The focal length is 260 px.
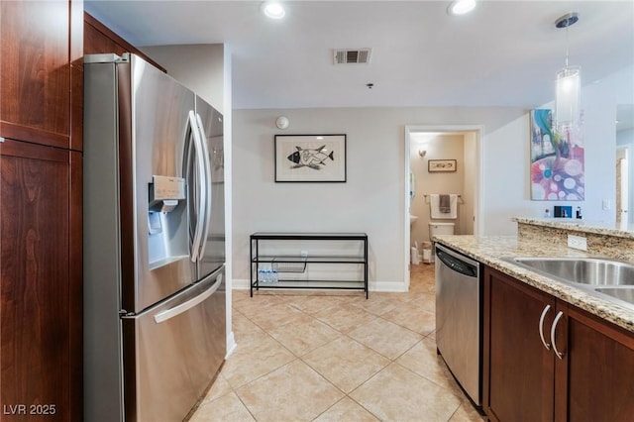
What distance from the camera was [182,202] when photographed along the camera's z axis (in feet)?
4.46

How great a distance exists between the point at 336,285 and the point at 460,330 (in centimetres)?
200

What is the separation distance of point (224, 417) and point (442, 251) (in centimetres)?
172

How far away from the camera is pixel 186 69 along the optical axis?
2039 millimetres

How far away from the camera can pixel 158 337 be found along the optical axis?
121cm

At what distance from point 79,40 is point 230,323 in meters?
1.95

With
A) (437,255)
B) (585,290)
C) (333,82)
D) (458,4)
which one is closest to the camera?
(585,290)

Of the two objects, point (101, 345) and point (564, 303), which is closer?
point (564, 303)

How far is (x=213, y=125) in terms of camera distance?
1.68 metres

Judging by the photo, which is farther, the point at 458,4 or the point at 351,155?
the point at 351,155

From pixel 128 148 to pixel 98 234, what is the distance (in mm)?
383

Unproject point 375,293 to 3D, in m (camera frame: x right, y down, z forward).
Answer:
(0.77, 1.07, 3.40)

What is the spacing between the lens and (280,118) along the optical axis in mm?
3451

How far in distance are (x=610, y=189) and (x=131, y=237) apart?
16.5 ft

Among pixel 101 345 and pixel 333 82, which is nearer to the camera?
pixel 101 345

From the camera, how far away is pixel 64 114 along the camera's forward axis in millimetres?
1028

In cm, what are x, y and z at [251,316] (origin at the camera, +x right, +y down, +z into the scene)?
(-69, 110, 273)

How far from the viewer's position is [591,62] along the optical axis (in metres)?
2.34

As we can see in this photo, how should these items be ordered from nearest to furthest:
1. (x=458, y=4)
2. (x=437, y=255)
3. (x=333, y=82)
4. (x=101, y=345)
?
(x=101, y=345) → (x=458, y=4) → (x=437, y=255) → (x=333, y=82)

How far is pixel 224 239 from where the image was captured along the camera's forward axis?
1902mm

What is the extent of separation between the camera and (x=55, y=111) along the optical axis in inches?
39.3

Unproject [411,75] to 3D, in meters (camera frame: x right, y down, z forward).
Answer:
(0.92, -1.31, 2.54)

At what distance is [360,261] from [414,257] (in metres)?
1.84
